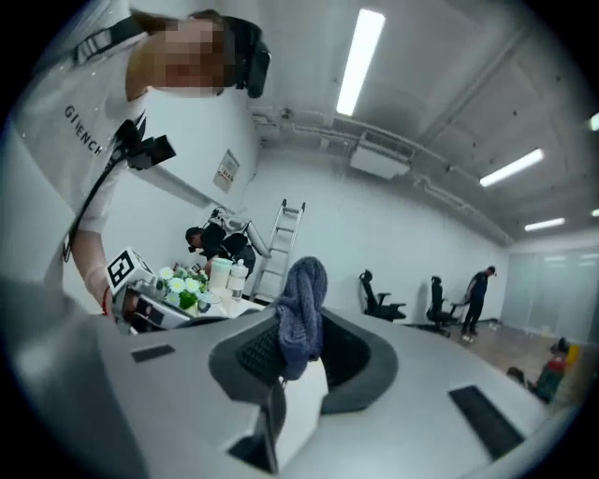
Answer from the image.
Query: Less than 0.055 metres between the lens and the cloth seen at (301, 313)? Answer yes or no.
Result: No.
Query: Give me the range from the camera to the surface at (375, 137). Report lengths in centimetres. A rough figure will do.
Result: 183 centimetres.
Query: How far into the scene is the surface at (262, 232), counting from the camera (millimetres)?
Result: 2504 millimetres.
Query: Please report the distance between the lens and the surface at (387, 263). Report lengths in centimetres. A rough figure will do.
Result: 241 centimetres.
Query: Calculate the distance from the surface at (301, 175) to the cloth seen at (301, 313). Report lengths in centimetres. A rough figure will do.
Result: 289 centimetres.
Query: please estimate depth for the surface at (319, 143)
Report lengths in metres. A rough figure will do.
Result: 2.48 metres.
